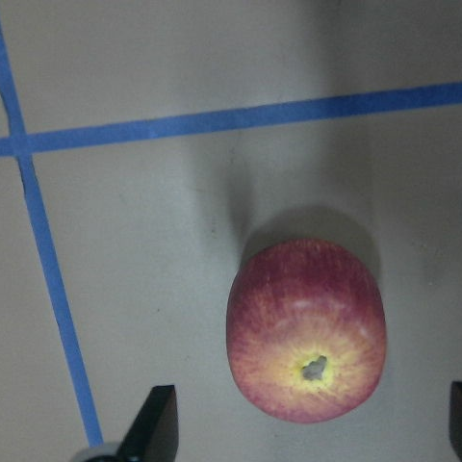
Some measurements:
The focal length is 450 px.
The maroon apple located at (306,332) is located 2.3 cm from the end effector's fingertips.
